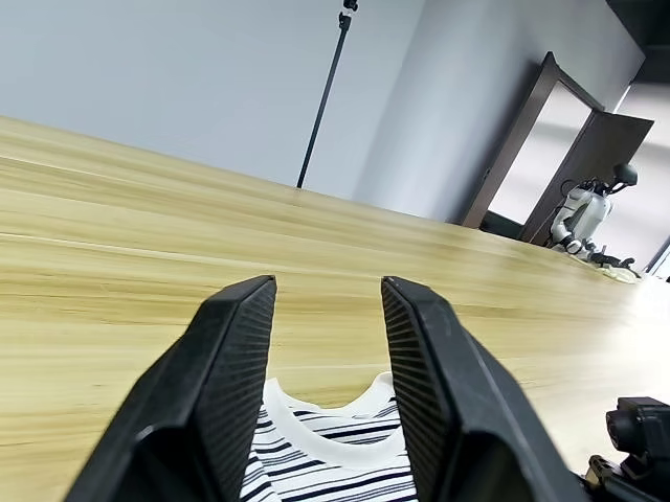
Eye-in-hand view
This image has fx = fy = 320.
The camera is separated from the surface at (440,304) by 7.2 cm.
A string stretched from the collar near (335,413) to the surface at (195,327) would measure 24.3 cm.
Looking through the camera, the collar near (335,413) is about 27.8 cm away.
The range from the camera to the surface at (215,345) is 6.2 cm.
